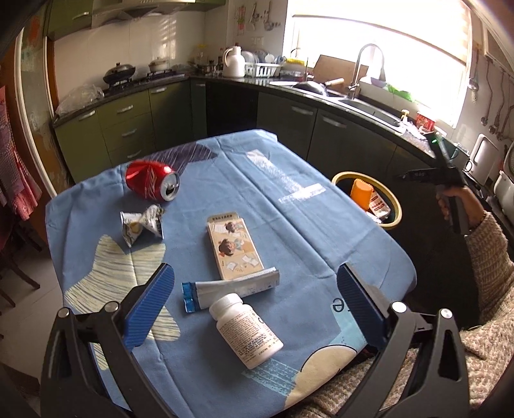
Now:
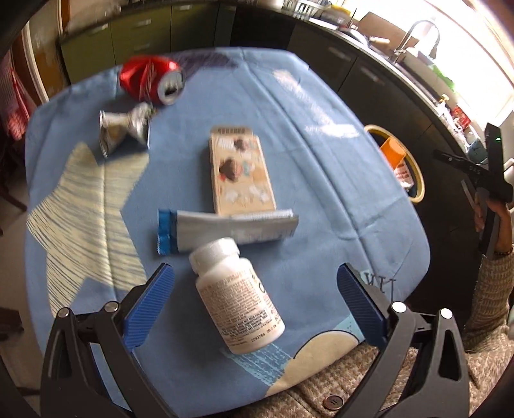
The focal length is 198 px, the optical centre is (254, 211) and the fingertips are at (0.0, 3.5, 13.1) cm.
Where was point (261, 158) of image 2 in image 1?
[247, 234]
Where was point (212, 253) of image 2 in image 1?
[223, 303]
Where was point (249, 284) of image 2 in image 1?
[251, 318]
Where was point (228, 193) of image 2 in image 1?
[228, 265]
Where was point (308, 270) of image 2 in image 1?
[297, 306]
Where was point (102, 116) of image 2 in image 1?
[122, 216]
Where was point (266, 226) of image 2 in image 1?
[258, 281]
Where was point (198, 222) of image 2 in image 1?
[210, 287]
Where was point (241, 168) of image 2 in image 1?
[234, 245]
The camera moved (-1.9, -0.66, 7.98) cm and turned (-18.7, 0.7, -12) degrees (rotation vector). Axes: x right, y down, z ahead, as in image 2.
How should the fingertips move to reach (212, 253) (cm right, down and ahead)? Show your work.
Match in image 1: (223, 303)
Lens distortion: too large to triangulate
Depth ≈ 13.6 cm
Right of the camera ≈ -3.0 cm
Down from the camera ≈ 3.0 cm
From the fingertips = (right, down, depth) − fingertips = (-3.0, 3.0, 13.6) − (0.0, 3.5, 13.1) = (-3.0, -0.5, 0.5) cm
Is that point where the fingertips would close? maybe
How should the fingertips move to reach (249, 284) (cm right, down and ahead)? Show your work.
Match in image 1: (251, 318)
Lens distortion: too large to triangulate
Depth ≈ 12.8 cm
Right of the camera ≈ -0.4 cm
Down from the camera ≈ 5.0 cm
From the fingertips = (right, down, depth) − fingertips = (-0.4, 5.0, 12.8) − (0.0, 3.5, 13.1) = (-0.4, 1.5, -0.3) cm
Is that point where the fingertips would close? maybe
